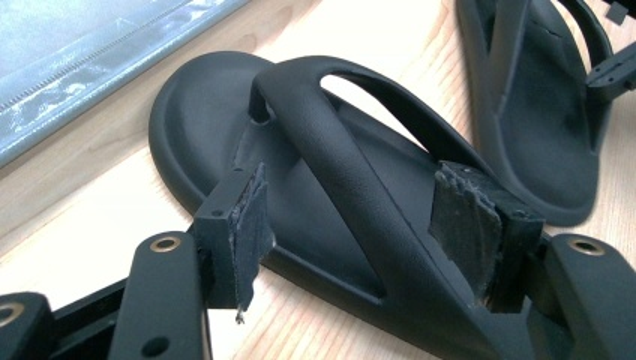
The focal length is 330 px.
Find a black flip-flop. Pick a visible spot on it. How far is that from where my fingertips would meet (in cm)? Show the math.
Where the fingertips would meet: pixel (347, 198), depth ≈ 11.2 cm
Black flip-flop: pixel (246, 111), depth ≈ 19.7 cm
Forward = object depth − fingertip depth = 19.7 − 11.2 = 8.5 cm
Right of the fingertips ≈ -5.3 cm
Down from the fingertips ≈ -4.8 cm
Straight-line distance = √(forward² + right² + down²) = √(8.5² + (-5.3)² + (-4.8)²) = 11.1 cm
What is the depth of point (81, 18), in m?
0.22
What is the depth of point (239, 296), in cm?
7.9
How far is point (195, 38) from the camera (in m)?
0.23
